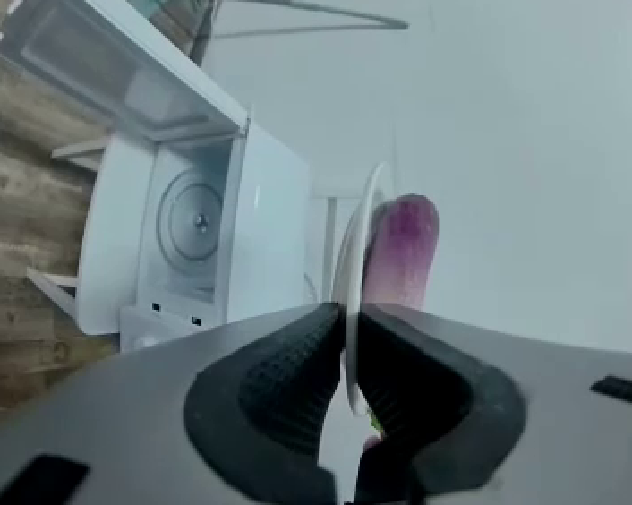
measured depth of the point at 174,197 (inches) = 21.1
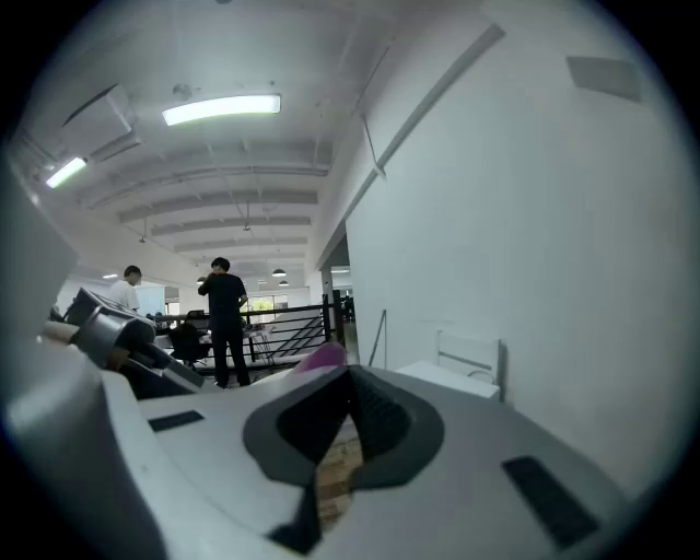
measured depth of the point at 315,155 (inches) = 87.9
